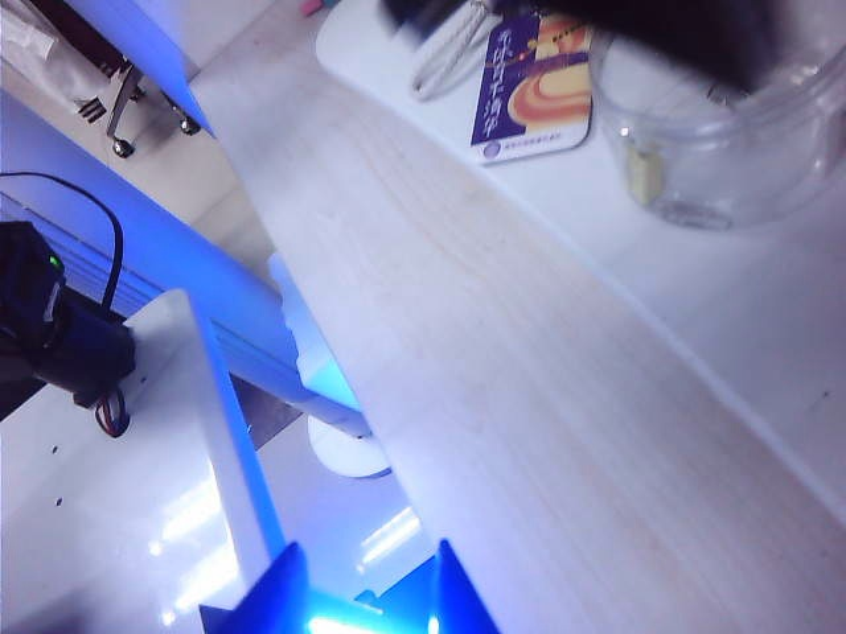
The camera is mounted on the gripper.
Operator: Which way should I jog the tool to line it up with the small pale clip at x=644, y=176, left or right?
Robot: The small pale clip at x=644, y=176? right.
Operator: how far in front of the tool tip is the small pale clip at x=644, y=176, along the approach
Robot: The small pale clip at x=644, y=176: 22.3 centimetres.
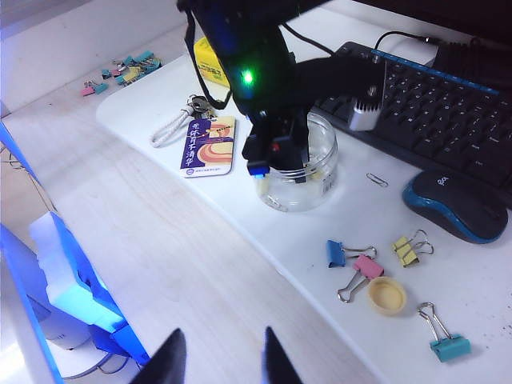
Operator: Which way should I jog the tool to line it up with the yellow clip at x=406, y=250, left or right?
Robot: The yellow clip at x=406, y=250? right.
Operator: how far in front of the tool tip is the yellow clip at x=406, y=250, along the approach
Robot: The yellow clip at x=406, y=250: 21.0 centimetres.
